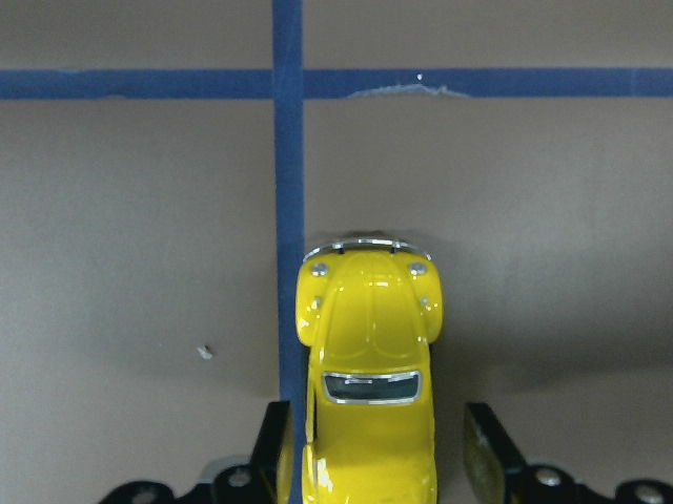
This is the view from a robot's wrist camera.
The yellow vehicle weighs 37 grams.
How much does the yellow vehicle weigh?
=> The yellow vehicle weighs 37 grams.
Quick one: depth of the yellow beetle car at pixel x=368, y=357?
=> 0.148 m.
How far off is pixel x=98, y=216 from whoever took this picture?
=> 0.174 m.
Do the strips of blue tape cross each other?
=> Yes, they do.
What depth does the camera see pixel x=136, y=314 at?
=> 0.179 m.
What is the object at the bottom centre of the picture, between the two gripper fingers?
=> It is a yellow toy car.
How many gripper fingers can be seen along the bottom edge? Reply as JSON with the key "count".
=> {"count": 2}
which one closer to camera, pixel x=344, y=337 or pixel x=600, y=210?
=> Pixel x=344, y=337.
